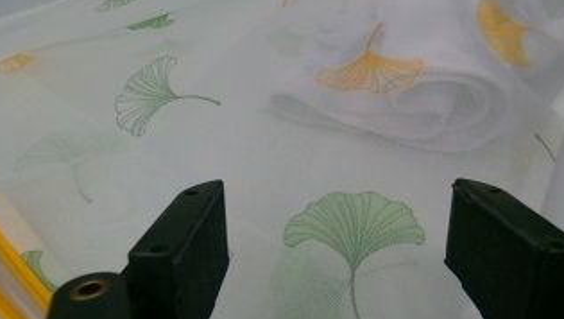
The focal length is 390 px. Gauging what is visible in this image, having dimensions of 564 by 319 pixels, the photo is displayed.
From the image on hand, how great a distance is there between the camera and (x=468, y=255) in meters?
0.088

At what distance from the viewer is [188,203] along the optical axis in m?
0.089

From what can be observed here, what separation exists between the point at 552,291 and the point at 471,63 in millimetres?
169

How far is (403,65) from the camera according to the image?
0.214 m

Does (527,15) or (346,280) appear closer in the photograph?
(346,280)

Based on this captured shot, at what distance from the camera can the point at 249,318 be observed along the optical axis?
153mm

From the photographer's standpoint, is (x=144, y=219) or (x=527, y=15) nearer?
(x=144, y=219)

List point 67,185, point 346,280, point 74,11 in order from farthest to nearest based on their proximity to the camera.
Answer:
point 74,11
point 67,185
point 346,280

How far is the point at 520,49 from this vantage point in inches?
9.07

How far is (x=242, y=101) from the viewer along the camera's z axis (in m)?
0.235

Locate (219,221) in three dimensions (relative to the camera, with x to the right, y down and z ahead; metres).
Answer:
(-0.015, 0.015, 0.094)

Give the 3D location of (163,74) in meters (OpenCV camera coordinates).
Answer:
(-0.075, -0.054, 0.255)

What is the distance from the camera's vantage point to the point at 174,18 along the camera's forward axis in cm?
30.2

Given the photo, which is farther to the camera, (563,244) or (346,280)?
(346,280)

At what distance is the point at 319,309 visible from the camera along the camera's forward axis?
15.5cm

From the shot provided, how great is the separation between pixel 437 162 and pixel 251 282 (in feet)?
0.385

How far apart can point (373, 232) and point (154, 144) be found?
12.7 centimetres

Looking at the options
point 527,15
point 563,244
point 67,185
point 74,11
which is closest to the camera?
point 563,244

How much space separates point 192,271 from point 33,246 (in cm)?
14.0

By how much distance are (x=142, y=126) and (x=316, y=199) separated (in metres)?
0.110

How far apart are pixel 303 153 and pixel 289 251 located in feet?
0.188

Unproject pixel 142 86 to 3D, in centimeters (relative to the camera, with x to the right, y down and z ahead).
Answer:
(-8.6, -4.5, 24.9)

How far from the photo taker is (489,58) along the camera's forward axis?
0.699 ft
